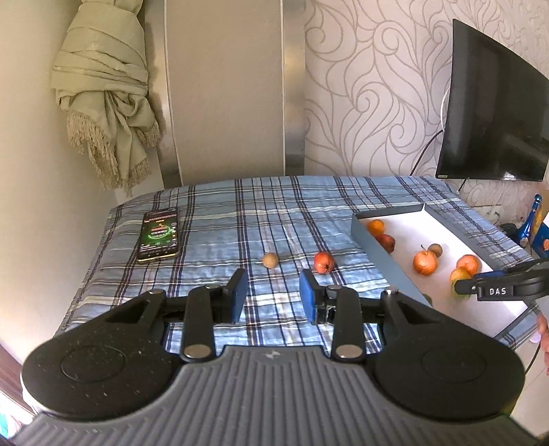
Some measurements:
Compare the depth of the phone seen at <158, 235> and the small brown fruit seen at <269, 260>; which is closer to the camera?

The small brown fruit is the nearer one.

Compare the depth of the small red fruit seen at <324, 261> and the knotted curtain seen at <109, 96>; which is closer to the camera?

The small red fruit is the nearer one.

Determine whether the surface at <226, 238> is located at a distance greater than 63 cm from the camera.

No.

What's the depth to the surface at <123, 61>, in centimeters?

I'd estimate 41.1 cm.

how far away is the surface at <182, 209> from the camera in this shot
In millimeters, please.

534 mm.

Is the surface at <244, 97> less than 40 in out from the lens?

Yes.

